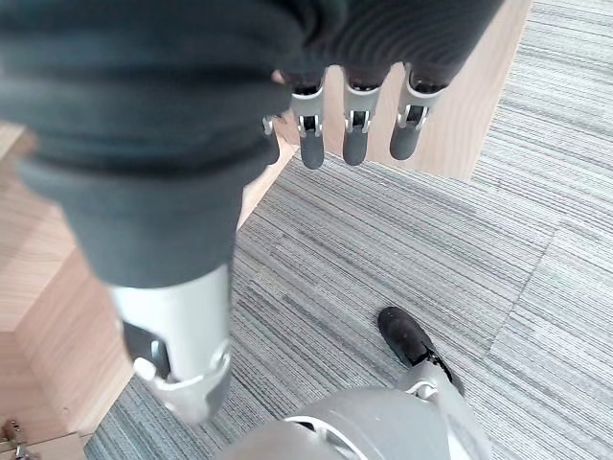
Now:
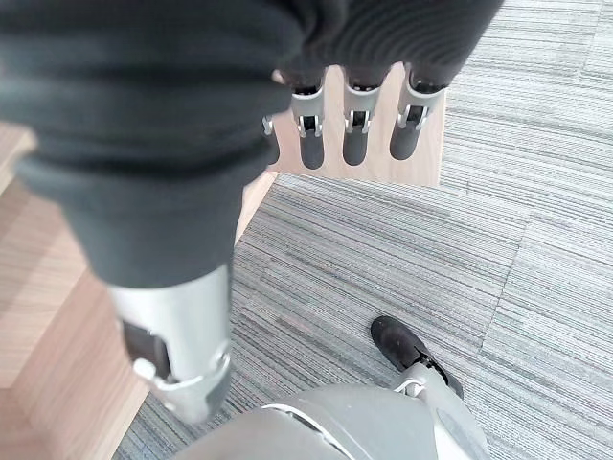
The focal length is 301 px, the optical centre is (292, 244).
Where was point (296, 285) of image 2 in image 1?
[306, 264]
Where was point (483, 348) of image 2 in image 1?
[490, 351]
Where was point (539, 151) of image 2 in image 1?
[580, 156]
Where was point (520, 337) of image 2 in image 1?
[530, 345]
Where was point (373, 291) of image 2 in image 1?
[384, 281]
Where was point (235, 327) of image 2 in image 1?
[240, 298]
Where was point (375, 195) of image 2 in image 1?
[399, 181]
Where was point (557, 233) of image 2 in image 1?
[586, 244]
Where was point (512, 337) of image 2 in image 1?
[522, 344]
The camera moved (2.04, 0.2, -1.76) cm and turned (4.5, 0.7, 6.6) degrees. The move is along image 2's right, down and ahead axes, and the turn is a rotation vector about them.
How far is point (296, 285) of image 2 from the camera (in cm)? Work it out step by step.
Same point in image 1: (306, 264)
Lens distortion: small
Without the rotation = (306, 264) rotated by (-4.5, -0.7, -6.6) degrees = (306, 286)
Parallax in x = 306 - 296 = 10 px
Pixels from centre = 306 - 292 = 14 px
Depth = (focal length · move right - pixels from centre · move ahead) / parallax = (301 · 2.04 - 14 · (-1.76)) / 10 = (614.04 - (-24.64)) / 10 = 638.68 / 10 = 63.9 cm
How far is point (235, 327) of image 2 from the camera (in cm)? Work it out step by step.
Same point in image 1: (240, 298)
Lens distortion: small
Without the rotation = (240, 298) rotated by (-4.5, -0.7, -6.6) degrees = (243, 329)
Parallax in x = 243 - 235 = 8 px, too small to triangulate
Depth ≈ 63.6 cm
